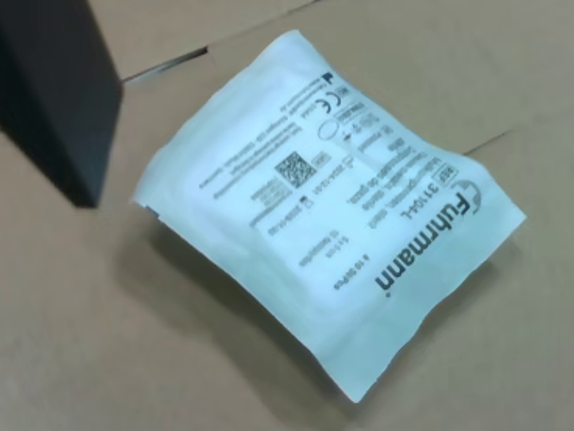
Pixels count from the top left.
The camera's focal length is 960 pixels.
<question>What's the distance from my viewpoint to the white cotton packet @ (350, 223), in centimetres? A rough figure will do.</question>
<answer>Close to 24 cm.</answer>
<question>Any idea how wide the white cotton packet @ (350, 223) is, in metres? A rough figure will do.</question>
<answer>Best guess: 0.08 m.</answer>
